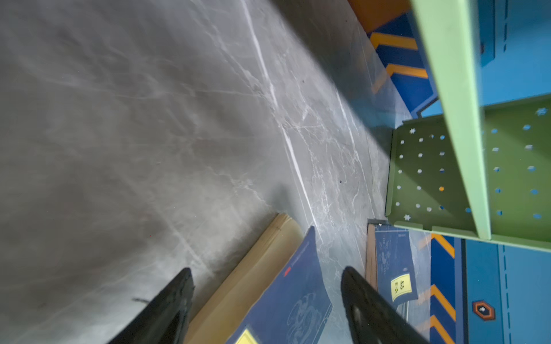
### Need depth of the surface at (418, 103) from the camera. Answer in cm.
47.0 centimeters

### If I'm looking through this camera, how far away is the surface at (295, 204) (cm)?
19.3 centimeters

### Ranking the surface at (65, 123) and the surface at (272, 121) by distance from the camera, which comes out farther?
the surface at (272, 121)

